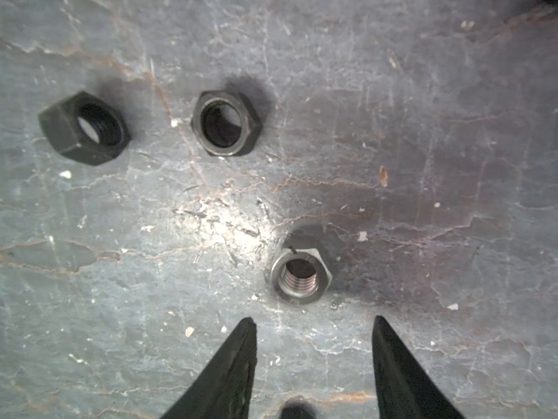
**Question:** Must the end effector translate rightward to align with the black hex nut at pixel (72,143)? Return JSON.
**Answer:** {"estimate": false}

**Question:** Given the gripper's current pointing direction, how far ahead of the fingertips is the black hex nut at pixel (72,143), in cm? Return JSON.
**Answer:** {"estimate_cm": 1.7}

